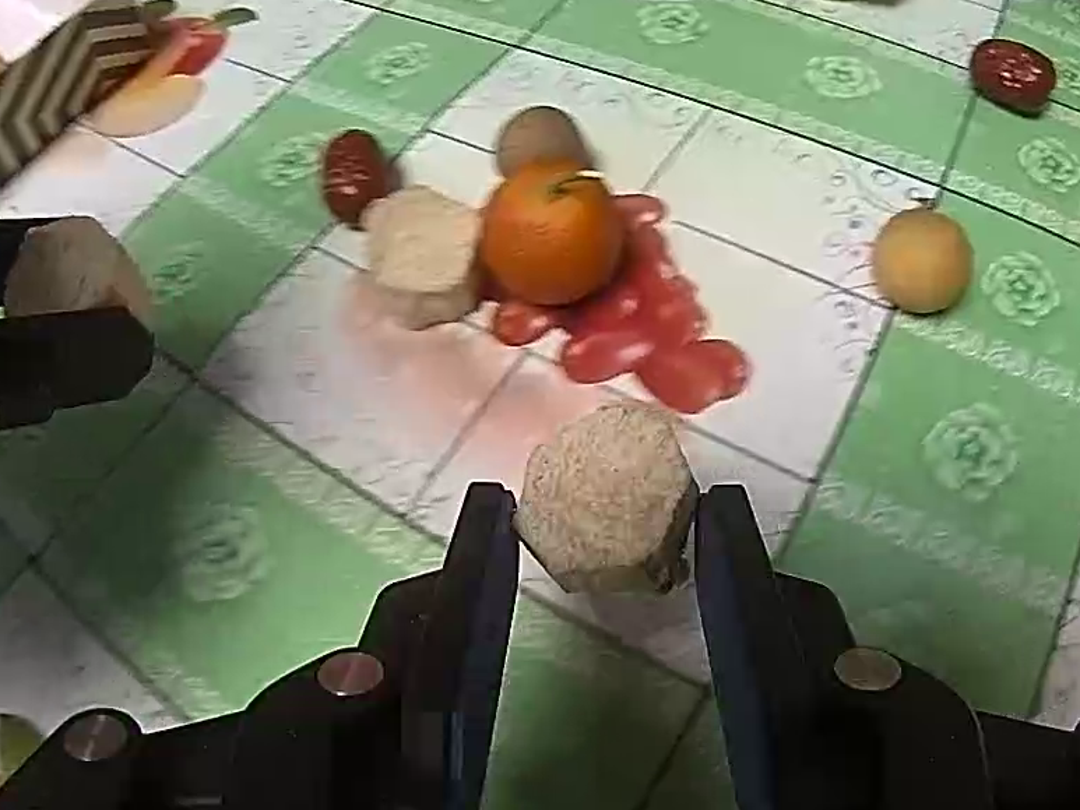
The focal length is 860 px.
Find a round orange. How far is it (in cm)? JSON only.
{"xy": [549, 243], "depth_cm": 17.7}
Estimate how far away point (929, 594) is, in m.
0.15
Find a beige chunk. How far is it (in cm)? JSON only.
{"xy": [604, 514], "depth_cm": 11.1}
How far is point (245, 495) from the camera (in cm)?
16.8
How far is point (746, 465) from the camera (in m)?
0.17
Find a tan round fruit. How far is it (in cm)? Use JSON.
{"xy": [922, 256], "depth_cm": 17.6}
